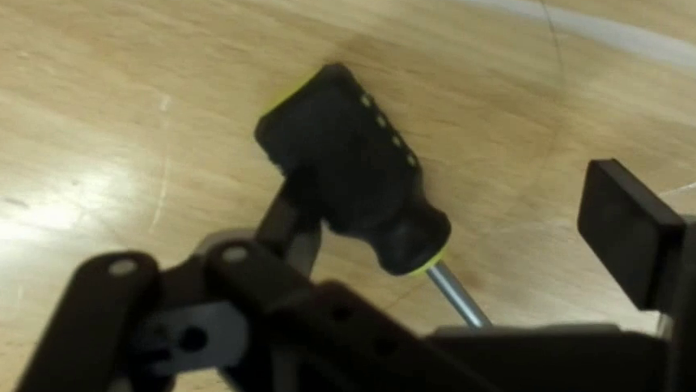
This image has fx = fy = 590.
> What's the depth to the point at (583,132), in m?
0.174 m.
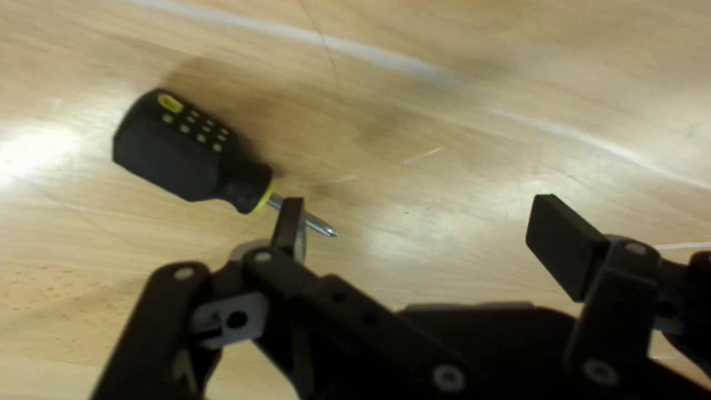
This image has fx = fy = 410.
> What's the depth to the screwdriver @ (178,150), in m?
0.147 m.
